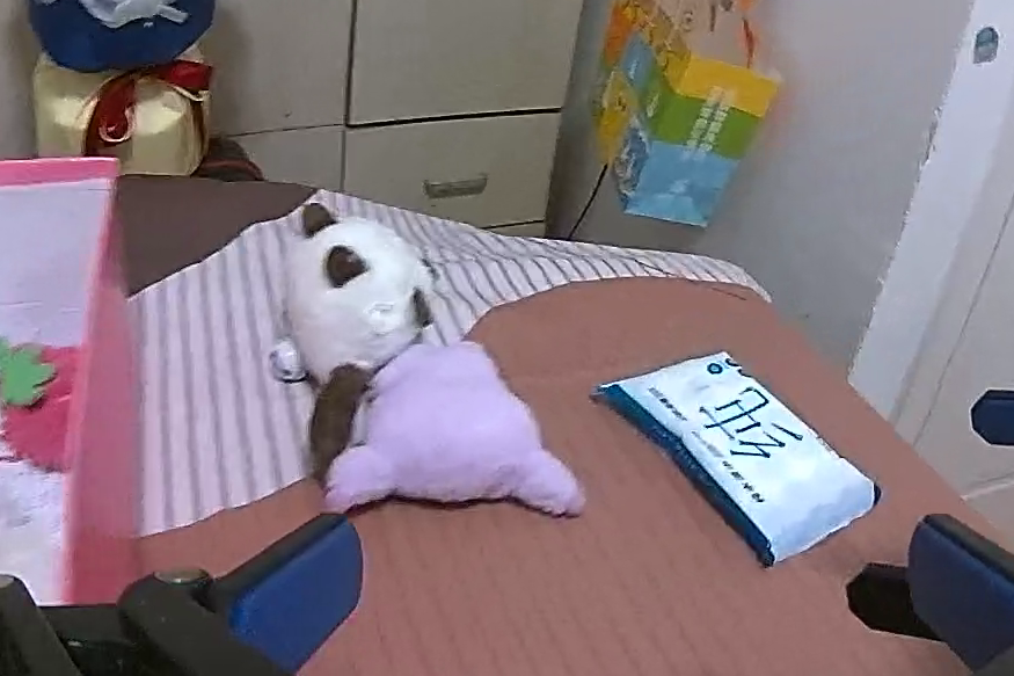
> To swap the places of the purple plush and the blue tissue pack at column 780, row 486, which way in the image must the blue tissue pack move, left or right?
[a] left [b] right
[a]
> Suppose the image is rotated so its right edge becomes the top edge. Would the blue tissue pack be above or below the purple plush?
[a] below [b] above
[b]
